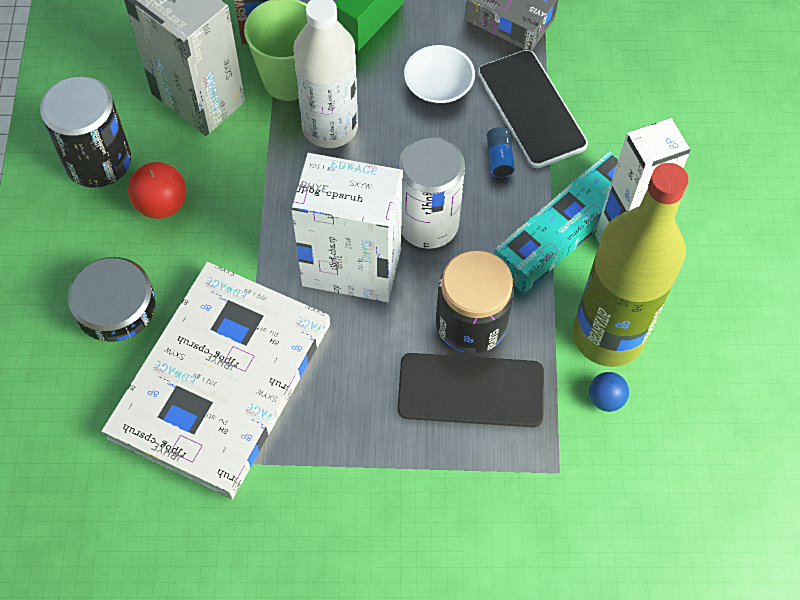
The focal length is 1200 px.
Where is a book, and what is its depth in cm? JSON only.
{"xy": [217, 379], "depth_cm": 119.6}
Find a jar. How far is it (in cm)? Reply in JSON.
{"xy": [474, 301], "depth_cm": 115.5}
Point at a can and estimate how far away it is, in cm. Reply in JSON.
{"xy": [431, 191], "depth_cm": 118.4}
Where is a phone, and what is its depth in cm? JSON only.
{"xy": [532, 109], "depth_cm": 136.3}
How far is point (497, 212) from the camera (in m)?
1.312
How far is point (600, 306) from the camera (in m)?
1.136
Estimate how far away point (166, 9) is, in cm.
122.1
